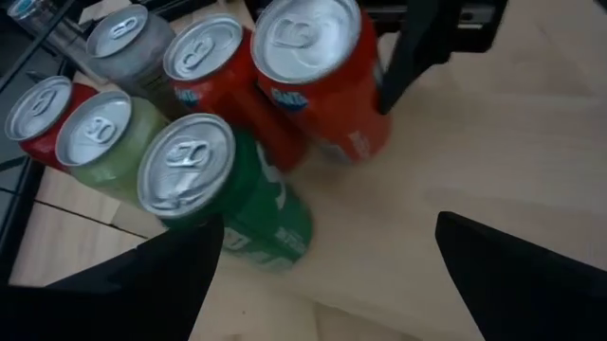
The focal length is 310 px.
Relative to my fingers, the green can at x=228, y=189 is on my left.
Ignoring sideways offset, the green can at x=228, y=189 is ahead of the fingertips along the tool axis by 29 millimetres.
